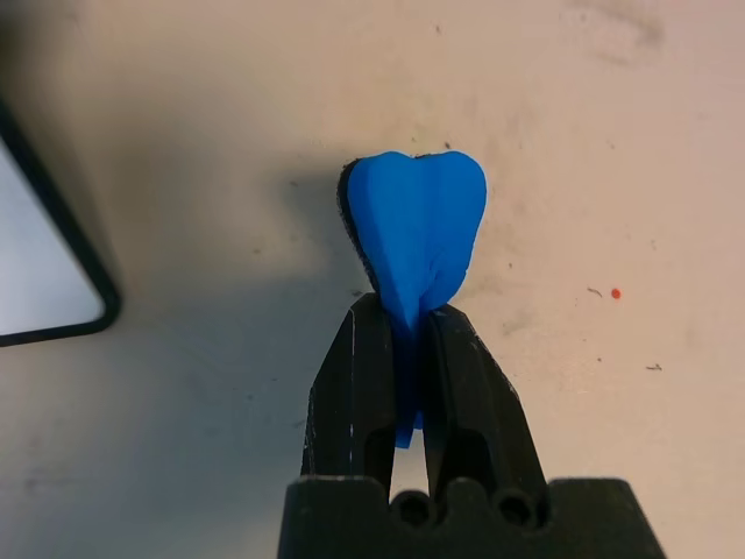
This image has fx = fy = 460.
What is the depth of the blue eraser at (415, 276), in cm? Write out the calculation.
True size ≈ 6.2 cm
Opposite edges: (415, 157), (415, 419)
Apparent size = 419 - 157 = 262 px
Distance from the camera = focal length * true size / apparent size = 460 * 6.2 / 262 = 10.9 cm
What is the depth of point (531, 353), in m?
0.14
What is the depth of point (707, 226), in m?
0.13
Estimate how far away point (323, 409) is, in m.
0.08
